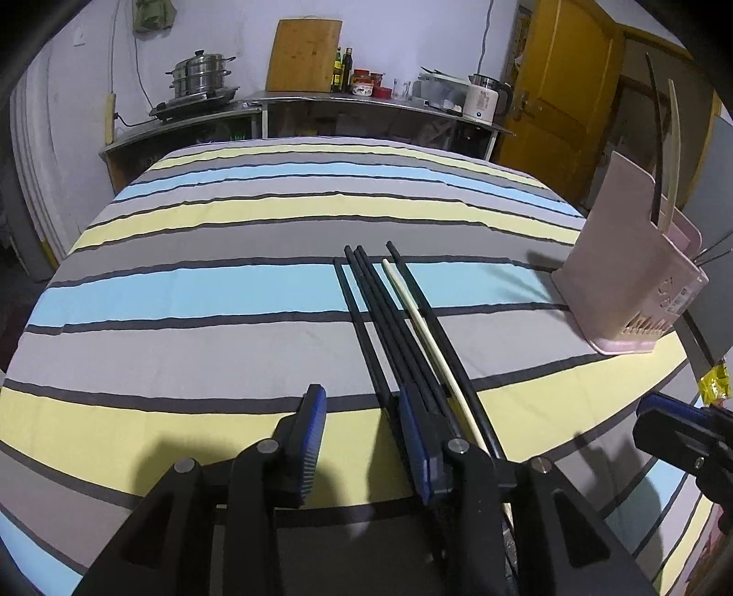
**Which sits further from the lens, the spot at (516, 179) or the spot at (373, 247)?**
The spot at (516, 179).

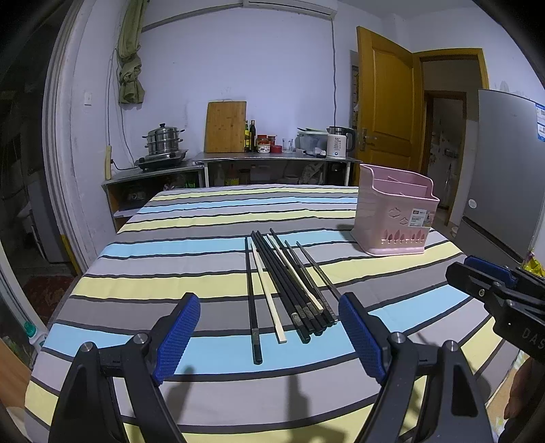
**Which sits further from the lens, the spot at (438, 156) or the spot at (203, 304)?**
The spot at (438, 156).

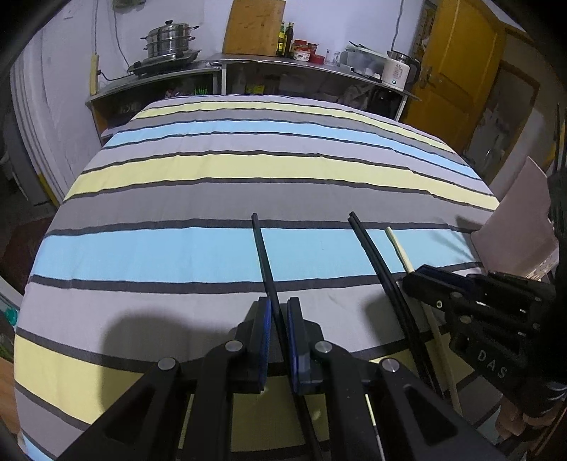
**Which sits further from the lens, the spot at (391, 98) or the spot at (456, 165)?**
The spot at (391, 98).

